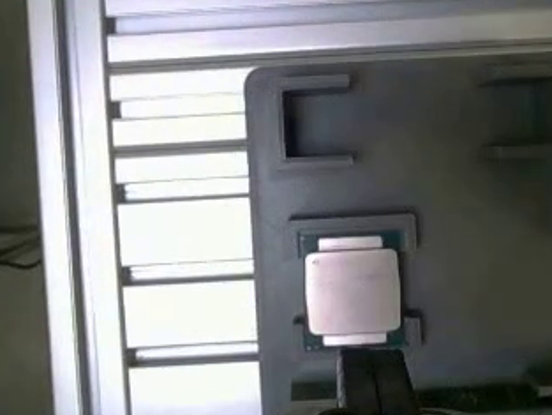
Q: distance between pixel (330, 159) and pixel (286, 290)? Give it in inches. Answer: About 2.9 inches
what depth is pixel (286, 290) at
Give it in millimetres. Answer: About 325 millimetres
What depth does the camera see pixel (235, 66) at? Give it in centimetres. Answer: About 32.6 centimetres
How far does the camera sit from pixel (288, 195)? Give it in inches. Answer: About 12.7 inches
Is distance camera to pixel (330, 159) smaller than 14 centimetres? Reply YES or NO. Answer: NO
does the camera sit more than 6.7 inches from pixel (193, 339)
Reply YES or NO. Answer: YES
